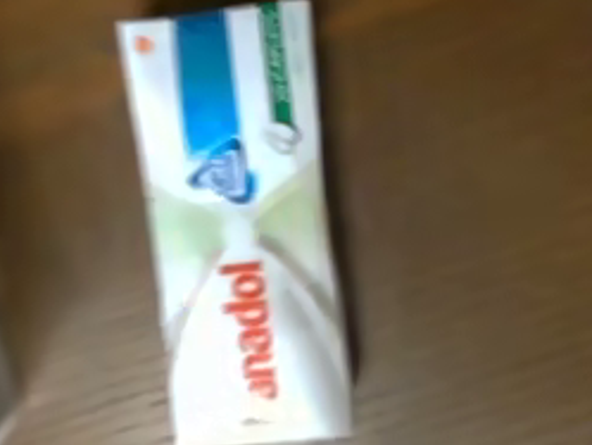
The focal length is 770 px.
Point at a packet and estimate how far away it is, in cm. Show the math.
Position in the image: (219, 67)
Opposite edges: (213, 12), (258, 440)
Apparent size = sqrt((258 - 213)^2 + (440 - 12)^2) = 430 px
True size: about 11.8 cm
Distance from the camera = focal length * true size / apparent size = 770 * 11.8 / 430 = 21.1 cm
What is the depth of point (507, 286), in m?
0.230
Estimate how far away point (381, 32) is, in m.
0.222
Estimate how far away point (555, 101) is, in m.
0.220
